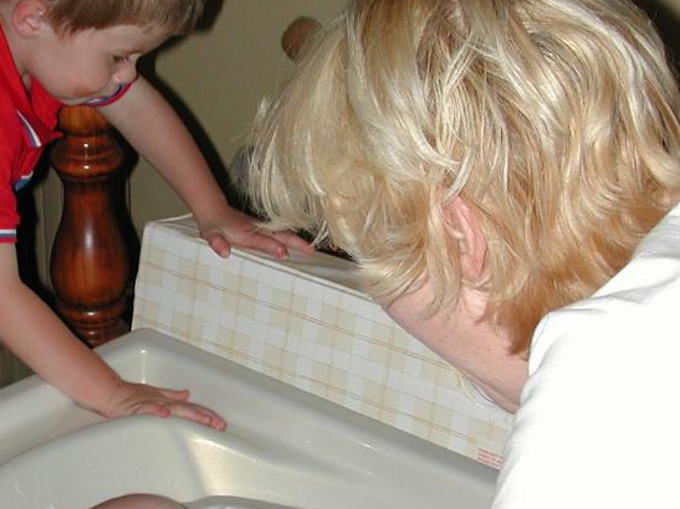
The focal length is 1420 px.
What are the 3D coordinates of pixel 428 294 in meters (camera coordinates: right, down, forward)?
(0.05, 0.02, 0.85)

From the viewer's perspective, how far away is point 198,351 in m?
1.45

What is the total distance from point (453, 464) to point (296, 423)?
17cm

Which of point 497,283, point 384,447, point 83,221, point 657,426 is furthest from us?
point 83,221

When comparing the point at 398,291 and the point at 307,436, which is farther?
the point at 307,436

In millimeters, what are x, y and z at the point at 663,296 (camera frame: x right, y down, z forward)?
(158, 21, 711)

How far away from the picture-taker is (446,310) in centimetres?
86

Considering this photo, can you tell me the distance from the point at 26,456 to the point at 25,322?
0.18 metres

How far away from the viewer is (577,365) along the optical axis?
27.5 inches

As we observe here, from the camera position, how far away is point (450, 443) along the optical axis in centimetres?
135

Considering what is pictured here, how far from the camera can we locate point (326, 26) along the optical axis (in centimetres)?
87

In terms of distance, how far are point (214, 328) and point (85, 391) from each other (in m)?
0.19

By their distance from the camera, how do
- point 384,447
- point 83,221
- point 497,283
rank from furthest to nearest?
point 83,221, point 384,447, point 497,283

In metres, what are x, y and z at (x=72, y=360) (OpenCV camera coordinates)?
(-0.26, 0.10, 1.37)

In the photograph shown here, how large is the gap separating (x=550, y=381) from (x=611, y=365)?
3 cm

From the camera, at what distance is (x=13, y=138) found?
1.57m

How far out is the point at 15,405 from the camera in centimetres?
136

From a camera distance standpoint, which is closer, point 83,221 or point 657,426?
point 657,426

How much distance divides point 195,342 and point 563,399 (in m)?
0.87

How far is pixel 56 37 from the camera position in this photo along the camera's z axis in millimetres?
1524

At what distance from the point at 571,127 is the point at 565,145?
1cm

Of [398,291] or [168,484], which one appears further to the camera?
[168,484]

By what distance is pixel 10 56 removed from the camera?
5.16ft
